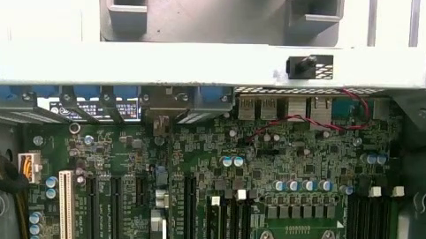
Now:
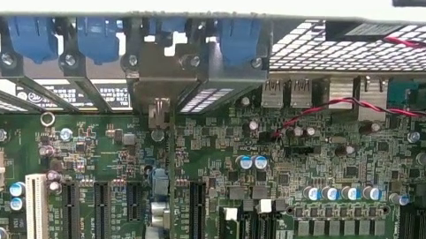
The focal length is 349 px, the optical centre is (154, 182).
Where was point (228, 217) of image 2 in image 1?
[213, 203]
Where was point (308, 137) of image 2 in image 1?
[275, 141]
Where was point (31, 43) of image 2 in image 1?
[85, 90]
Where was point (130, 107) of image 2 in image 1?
[138, 118]
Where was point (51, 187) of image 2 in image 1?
[78, 180]
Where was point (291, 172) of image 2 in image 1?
[262, 169]
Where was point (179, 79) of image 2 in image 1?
[175, 109]
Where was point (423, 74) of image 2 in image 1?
[357, 96]
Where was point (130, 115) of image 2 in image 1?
[138, 125]
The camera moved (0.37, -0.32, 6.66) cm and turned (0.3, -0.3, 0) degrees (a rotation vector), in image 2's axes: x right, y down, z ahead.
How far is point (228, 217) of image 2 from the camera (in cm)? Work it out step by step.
In image 1: (213, 203)
Lens distortion: small
With the camera's turn undone = (213, 203) rotated by (-0.3, 0.3, 0) degrees = (215, 205)
Parallax in x = 215 - 228 = -13 px
Pixels from centre = 215 - 154 = 61 px
Depth = (focal length * move right - pixels from centre * move ahead) / parallax = (349 * 0.37 - 61 * 6.66) / (-13) = (129.13 - 406.26) / (-13) = -277.13 / (-13) = 21.3 cm
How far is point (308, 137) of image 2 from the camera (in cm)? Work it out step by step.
In image 1: (275, 141)
Lens distortion: small
With the camera's turn undone = (275, 141) rotated by (-0.3, 0.3, 0) degrees = (277, 143)
Parallax in x = 277 - 308 = -31 px
Pixels from centre = 277 - 154 = 123 px
Depth = (focal length * move right - pixels from centre * move ahead) / parallax = (349 * 0.37 - 123 * 6.66) / (-31) = (129.13 - 819.18) / (-31) = -690.05 / (-31) = 22.3 cm
